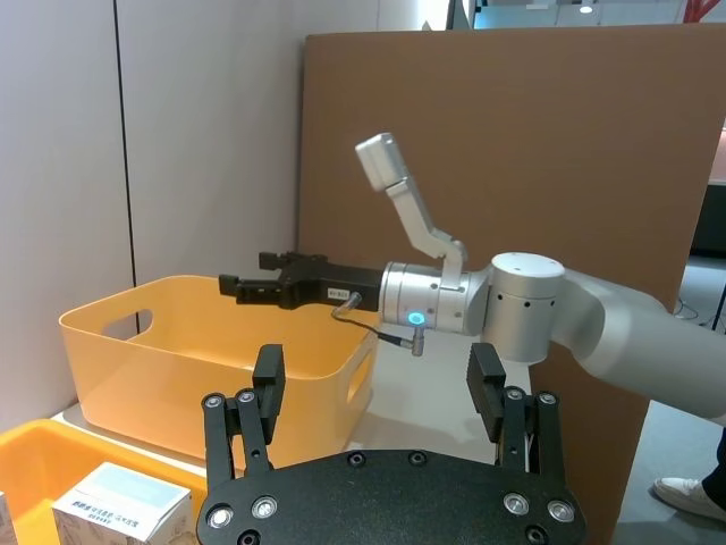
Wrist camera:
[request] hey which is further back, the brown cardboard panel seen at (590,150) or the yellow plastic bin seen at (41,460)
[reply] The brown cardboard panel
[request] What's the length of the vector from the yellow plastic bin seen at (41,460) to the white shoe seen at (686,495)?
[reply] ~67.0 inches
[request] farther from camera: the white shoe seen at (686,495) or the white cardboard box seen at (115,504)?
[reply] The white shoe
